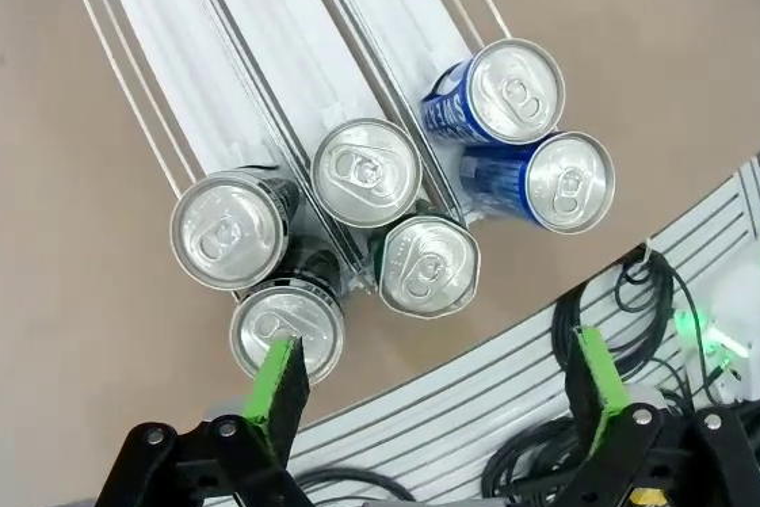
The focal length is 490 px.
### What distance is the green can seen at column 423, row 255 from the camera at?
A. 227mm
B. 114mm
A

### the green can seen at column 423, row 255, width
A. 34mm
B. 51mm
B

